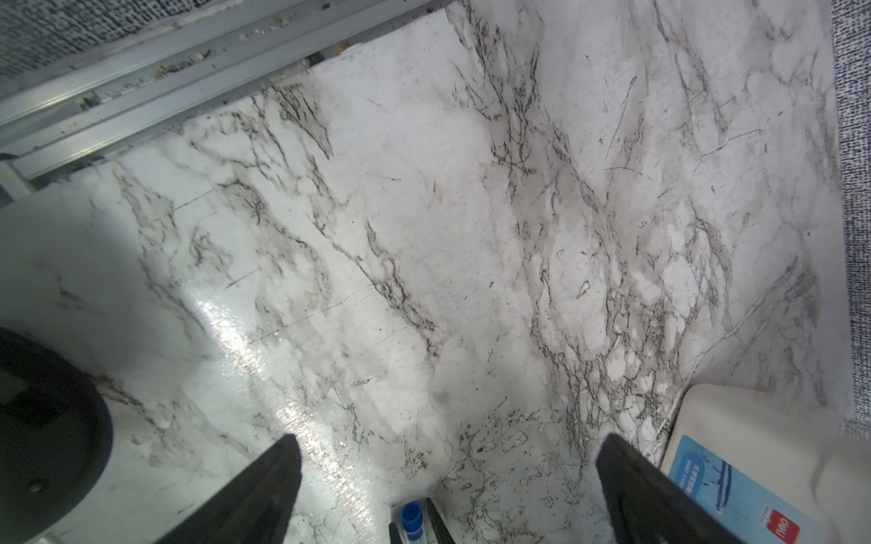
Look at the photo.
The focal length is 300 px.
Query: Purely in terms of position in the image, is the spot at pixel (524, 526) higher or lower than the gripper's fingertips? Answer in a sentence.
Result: The spot at pixel (524, 526) is lower in the image.
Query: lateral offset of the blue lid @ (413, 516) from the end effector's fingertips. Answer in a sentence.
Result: The lateral shift required before the jaws line up with the blue lid @ (413, 516) is 2.5 centimetres left.
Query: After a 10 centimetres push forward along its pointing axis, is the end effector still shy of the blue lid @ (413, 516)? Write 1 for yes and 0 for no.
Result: 0
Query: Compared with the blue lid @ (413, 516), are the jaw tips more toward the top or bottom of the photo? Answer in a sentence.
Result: The jaw tips are nearer the top of the photo than the blue lid @ (413, 516).
